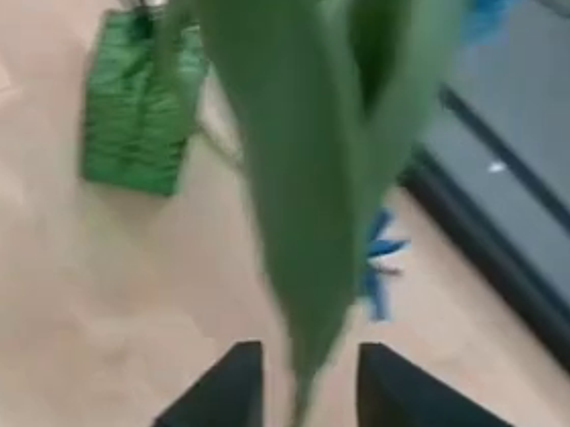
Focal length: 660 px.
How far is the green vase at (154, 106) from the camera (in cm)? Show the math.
True size ≈ 5.0 cm
Edges: (86, 91), (195, 115)
Apparent size = √((195 − 86)² + (115 − 91)²) = 112 px
Distance from the camera = focal length × true size / apparent size = 660 × 5.0 / 112 = 29.5 cm
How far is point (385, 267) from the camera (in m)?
0.37
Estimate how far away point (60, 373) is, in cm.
29.2
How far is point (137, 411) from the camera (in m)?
0.29
